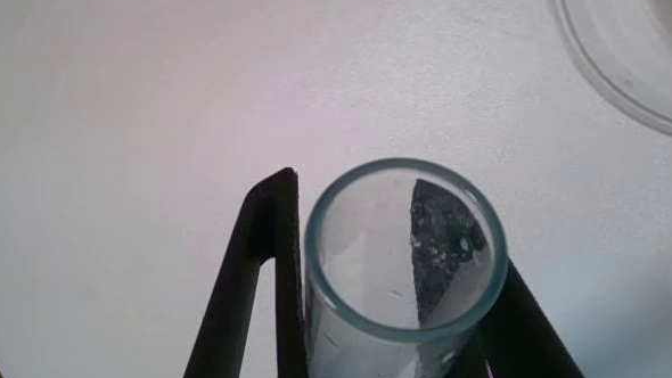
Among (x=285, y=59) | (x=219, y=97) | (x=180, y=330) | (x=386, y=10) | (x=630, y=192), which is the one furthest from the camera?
(x=180, y=330)

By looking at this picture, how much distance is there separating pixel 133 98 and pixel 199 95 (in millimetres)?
40

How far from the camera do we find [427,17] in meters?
0.24

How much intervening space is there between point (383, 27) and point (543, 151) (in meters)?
0.07

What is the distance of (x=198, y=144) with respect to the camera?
12.20 inches

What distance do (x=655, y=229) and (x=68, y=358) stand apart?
1.008 ft

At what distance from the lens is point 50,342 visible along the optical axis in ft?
1.31

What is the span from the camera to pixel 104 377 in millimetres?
379

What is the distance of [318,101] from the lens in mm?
274

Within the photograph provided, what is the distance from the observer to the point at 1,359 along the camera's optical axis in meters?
0.43

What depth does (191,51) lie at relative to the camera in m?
0.30

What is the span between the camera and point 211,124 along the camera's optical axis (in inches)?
11.97

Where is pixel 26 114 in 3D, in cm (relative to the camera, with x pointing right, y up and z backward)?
(-15.8, 3.8, -36.9)

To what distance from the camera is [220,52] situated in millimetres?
294

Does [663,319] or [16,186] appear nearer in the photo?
[663,319]

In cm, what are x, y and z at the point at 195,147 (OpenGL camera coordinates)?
(-6.0, 1.7, -31.1)

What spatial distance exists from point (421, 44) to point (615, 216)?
82 mm

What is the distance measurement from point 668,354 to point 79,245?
0.27 m

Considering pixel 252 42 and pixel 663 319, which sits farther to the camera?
pixel 252 42

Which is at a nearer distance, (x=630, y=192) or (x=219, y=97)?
(x=630, y=192)

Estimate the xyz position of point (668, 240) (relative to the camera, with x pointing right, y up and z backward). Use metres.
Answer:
(0.097, -0.015, -0.218)

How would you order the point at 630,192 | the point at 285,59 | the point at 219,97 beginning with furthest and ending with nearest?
1. the point at 219,97
2. the point at 285,59
3. the point at 630,192

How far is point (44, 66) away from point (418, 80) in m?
0.20
